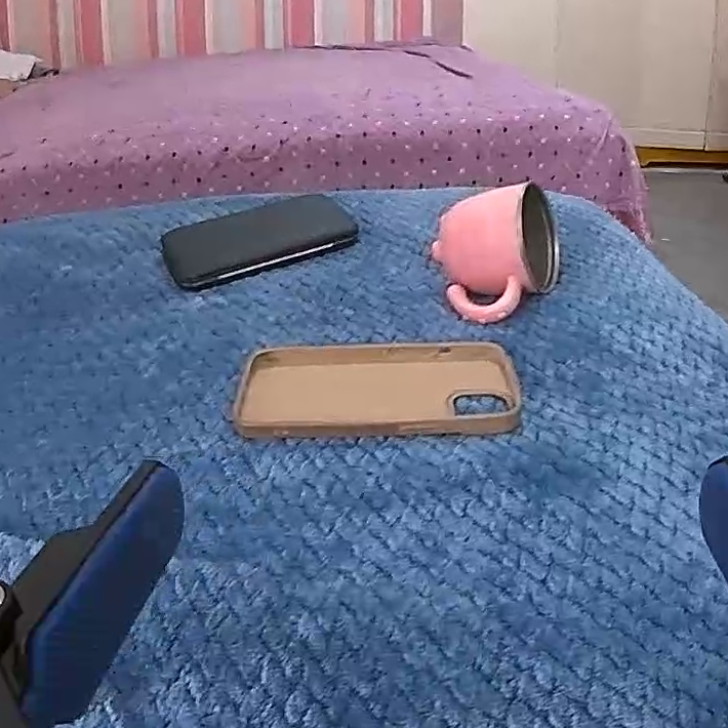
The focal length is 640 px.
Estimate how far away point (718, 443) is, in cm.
29.8
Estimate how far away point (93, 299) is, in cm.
42.3
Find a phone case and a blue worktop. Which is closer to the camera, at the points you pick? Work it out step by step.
Phone case: pixel (379, 389), depth ≈ 34.7 cm
Blue worktop: pixel (398, 621), depth ≈ 21.1 cm
Depths: 21.1 < 34.7
Closer to the camera: blue worktop
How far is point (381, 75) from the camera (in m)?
1.568
